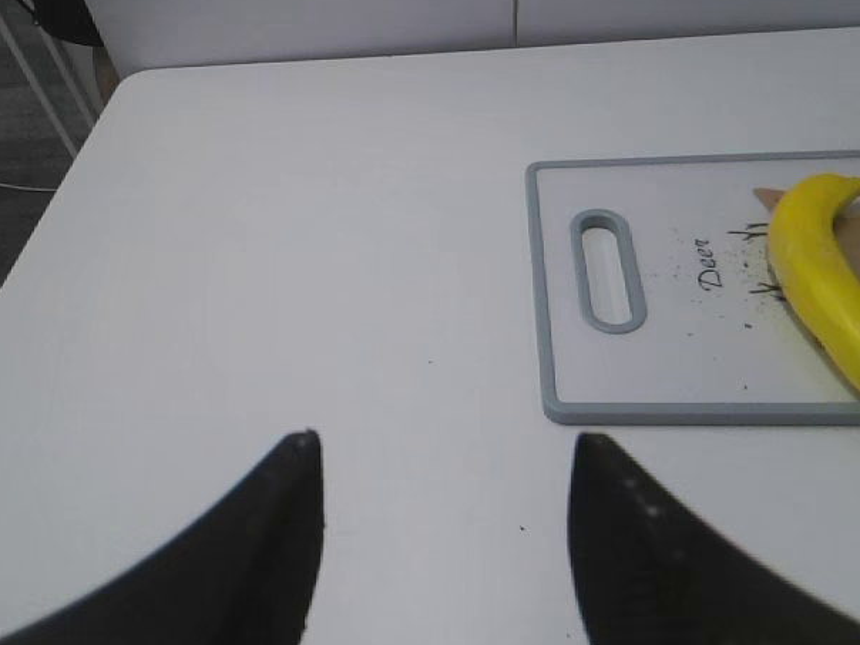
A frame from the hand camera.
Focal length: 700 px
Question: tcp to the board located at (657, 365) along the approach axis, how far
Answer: 27.2 cm

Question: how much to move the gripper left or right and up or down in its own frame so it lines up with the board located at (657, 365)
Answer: 12.8 cm to the right, 10.8 cm down

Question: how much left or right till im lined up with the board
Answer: 12.8 cm to the right

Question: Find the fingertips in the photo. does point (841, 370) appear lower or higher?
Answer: higher

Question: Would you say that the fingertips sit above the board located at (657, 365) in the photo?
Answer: no

